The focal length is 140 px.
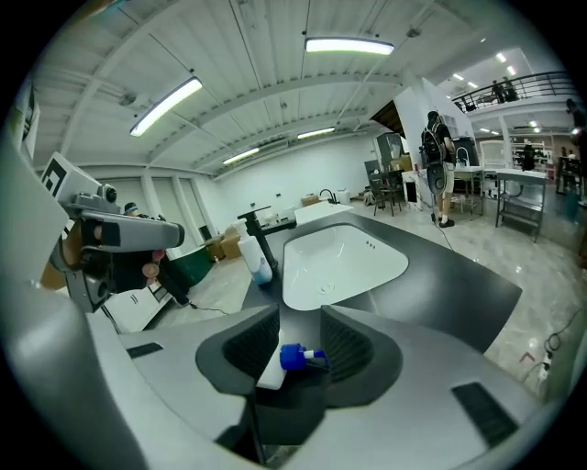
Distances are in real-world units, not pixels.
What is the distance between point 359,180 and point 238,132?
4351 millimetres

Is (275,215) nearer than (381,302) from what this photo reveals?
No

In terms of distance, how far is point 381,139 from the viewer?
3.41 metres

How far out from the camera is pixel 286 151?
429.4 cm

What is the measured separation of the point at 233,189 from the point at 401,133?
5949 mm

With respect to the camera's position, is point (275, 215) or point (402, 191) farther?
point (275, 215)

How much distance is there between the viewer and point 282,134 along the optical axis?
3.68 meters

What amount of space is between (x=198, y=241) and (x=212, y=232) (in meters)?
0.73

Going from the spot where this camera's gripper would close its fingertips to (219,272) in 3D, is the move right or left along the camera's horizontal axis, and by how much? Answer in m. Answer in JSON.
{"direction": "left", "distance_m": 1.597}

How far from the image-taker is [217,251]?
124.20 inches

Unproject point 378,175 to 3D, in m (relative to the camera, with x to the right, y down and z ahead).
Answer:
(2.377, -1.797, 3.510)

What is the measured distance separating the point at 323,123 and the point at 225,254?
14.684 ft

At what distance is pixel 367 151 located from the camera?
4475 millimetres

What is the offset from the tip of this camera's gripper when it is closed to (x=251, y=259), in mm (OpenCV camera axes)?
(-102, 0, 221)

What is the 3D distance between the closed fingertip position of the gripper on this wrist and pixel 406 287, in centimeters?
22.8

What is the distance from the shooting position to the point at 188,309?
163.0 cm

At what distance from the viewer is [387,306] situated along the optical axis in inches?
7.33

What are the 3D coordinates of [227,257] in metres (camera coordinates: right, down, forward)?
(-1.639, 0.476, 3.117)

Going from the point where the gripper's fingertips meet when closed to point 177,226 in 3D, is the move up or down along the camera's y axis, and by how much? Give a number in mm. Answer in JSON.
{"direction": "up", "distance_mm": 64}

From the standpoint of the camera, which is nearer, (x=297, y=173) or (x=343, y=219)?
(x=343, y=219)

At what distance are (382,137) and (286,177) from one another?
3420 mm

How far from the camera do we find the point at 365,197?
392.7 cm

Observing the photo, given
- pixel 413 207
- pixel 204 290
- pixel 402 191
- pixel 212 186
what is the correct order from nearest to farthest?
pixel 204 290 → pixel 413 207 → pixel 402 191 → pixel 212 186

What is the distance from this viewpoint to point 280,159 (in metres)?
4.52

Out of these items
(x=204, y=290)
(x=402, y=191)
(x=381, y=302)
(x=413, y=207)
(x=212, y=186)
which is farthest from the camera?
(x=212, y=186)

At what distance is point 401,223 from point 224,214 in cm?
534.4

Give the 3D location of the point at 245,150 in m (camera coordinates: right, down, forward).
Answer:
(-1.565, -2.685, 3.717)
